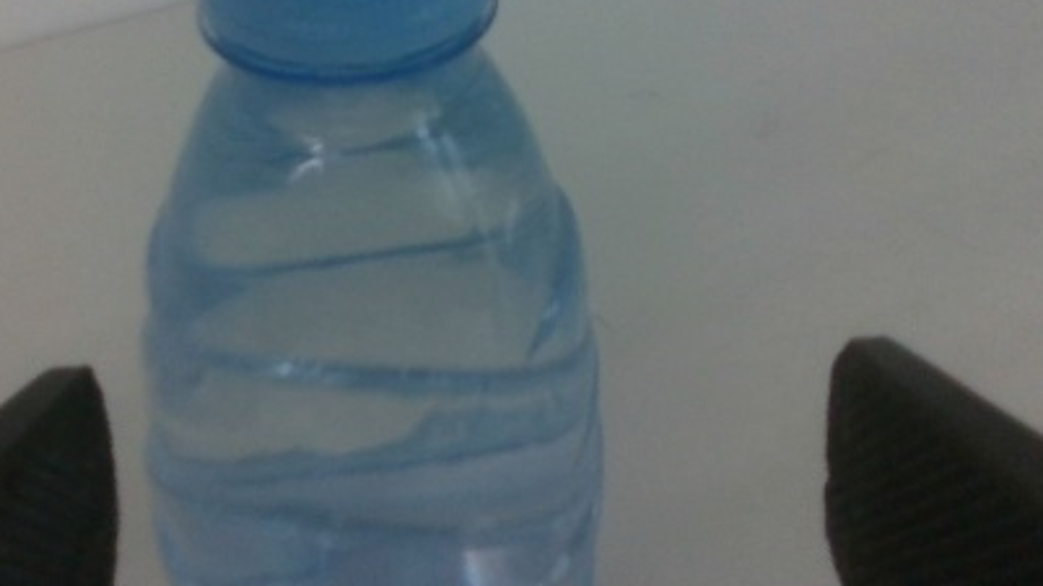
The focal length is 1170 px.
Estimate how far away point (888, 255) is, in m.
0.33
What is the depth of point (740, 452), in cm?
26.8
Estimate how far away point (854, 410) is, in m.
0.11
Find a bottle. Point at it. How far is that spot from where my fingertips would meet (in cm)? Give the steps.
Where the fingertips would meet: pixel (477, 445), depth ≈ 11.9 cm
Bottle: pixel (372, 455), depth ≈ 26.9 cm
Forward = object depth − fingertip depth = 26.9 − 11.9 = 15.0 cm
Right of the fingertips ≈ -1.9 cm
Down from the fingertips ≈ 4.1 cm
Distance = √(forward² + right² + down²) = √(15.0² + (-1.9)² + 4.1²) = 15.7 cm
